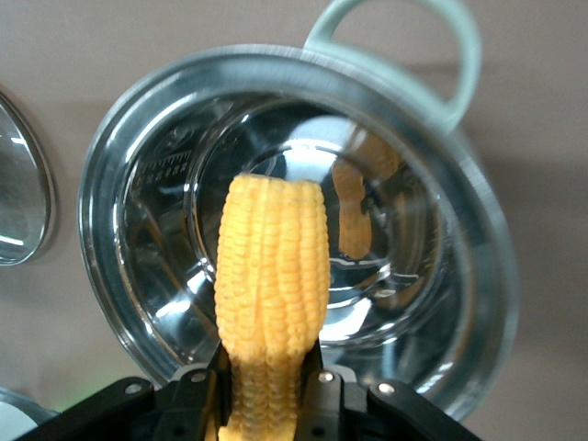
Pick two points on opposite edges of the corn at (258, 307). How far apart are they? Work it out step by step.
Real span: about 4.0 cm
Endpoints: (216, 307), (325, 307)
Apparent span = 325 - 216 = 109 px
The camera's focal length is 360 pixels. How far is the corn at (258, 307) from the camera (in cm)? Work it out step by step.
Distance from the camera = focal length * real span / apparent span = 360 * 4.0 / 109 = 13.2 cm
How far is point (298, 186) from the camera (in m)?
0.136
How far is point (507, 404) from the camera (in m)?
0.311
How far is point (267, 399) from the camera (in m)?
0.126
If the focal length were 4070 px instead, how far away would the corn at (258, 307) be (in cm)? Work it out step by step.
Distance from the camera = focal length * real span / apparent span = 4070 * 4.0 / 109 = 149.4 cm
